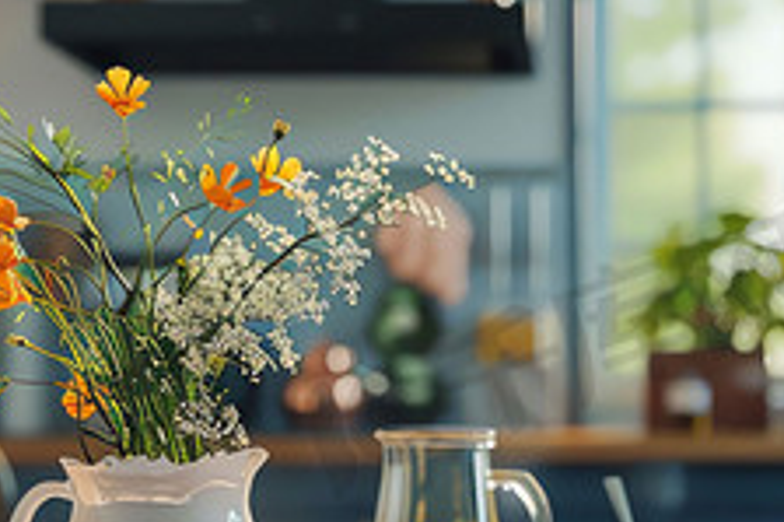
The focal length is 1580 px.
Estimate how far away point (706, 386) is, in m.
3.17
